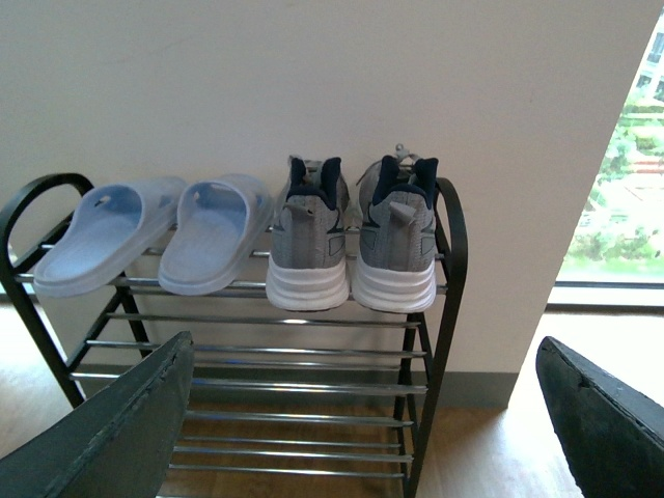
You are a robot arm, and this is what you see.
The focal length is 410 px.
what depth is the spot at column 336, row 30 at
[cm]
48 centimetres
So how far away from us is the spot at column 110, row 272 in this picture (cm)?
41 centimetres
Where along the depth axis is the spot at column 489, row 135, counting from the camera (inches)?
21 inches
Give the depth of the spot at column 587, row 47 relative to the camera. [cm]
48 centimetres
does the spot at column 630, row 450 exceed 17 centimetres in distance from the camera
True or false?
false
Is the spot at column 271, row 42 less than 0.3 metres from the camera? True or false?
false
